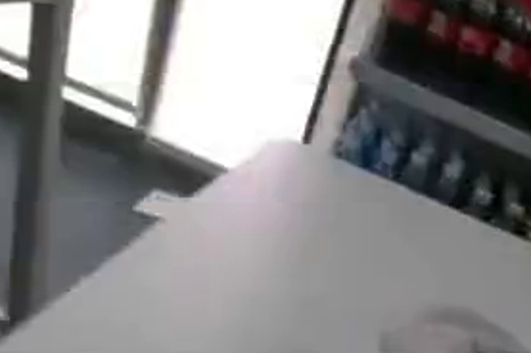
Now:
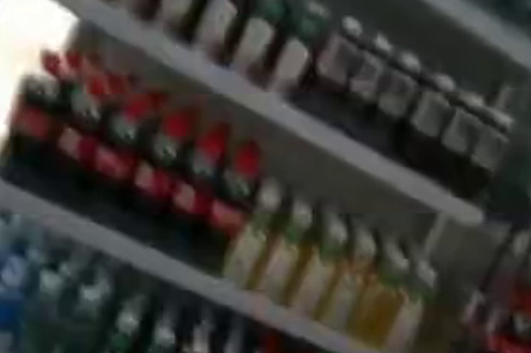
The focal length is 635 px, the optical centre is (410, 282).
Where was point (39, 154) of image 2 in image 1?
[410, 38]
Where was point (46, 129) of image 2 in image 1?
[416, 13]
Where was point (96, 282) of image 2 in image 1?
[452, 161]
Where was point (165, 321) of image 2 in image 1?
[512, 197]
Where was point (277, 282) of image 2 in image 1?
out of view
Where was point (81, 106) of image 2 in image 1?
out of view
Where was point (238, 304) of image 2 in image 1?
out of view
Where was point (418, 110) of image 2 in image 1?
out of view
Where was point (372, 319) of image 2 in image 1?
out of view
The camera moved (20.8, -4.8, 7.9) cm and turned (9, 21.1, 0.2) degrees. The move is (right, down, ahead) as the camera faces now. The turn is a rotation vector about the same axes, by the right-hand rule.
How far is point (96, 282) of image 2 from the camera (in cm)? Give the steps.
Match in image 1: (452, 161)
Lens distortion: small
Without the rotation = (452, 161) rotated by (-9, -21.1, -0.2) degrees = (213, 260)
Shift in x = 213 − 96 = 117 px
Pixels from centre = 213 − 410 = -197 px
Depth = (focal length × move right − pixels from centre × move ahead) ÷ shift = (635 × 20.8 − (-197) × 7.9) ÷ 117 = (13208 − (-1556.3)) ÷ 117 = 14764.3 ÷ 117 = 126.2 cm
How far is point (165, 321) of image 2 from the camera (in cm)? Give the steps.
Match in image 1: (512, 197)
Lens distortion: small
Without the rotation = (512, 197) rotated by (-9, -21.1, -0.2) degrees = (275, 298)
Shift in x = 275 − 165 = 110 px
Pixels from centre = 275 − 410 = -135 px
Depth = (focal length × move right − pixels from centre × move ahead) ÷ shift = (635 × 20.8 − (-135) × 7.9) ÷ 110 = (13208 − (-1066.5)) ÷ 110 = 14274.5 ÷ 110 = 129.8 cm
